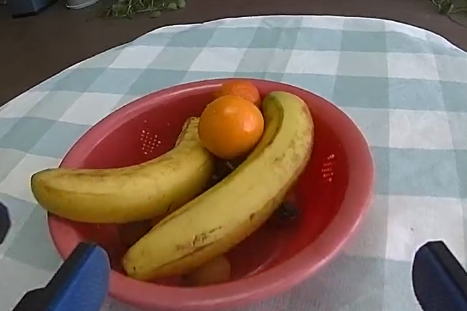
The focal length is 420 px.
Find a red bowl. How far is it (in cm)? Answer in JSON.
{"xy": [275, 248], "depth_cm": 25.7}
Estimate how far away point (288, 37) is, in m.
0.49
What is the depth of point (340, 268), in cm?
24.0
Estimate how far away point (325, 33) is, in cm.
49.3
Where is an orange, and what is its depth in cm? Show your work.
Pixel: (229, 128)
Edges: (216, 156), (244, 99)
Apparent size = √((244 − 216)² + (156 − 99)²) = 64 px
Actual size ≈ 3.8 cm
Distance = focal length × actual size ÷ apparent size = 420 × 3.8 ÷ 64 = 24.9 cm
